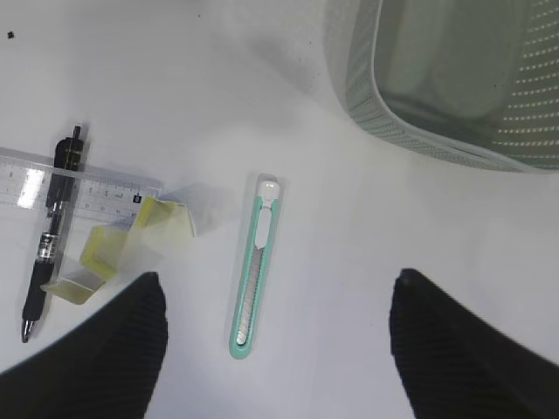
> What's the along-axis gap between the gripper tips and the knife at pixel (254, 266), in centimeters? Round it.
16 cm.
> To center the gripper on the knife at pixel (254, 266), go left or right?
Left.
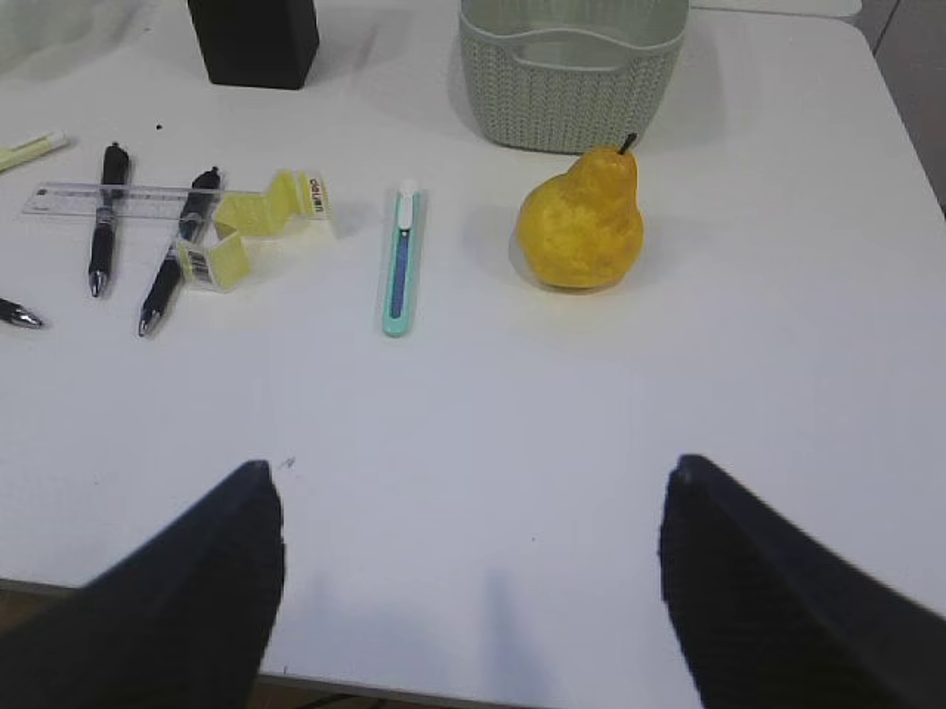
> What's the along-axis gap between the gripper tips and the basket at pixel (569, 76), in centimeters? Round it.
39 cm.
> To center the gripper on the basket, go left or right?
Right.
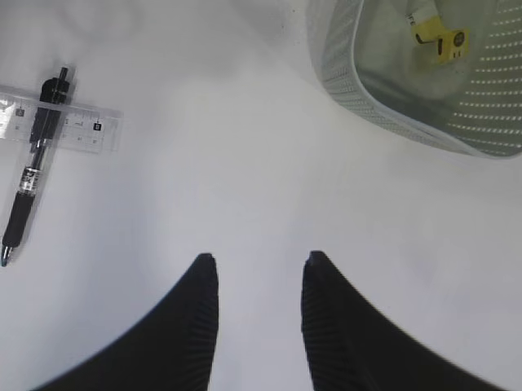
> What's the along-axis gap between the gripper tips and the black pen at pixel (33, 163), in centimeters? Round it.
17 cm.
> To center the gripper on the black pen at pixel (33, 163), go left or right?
Left.
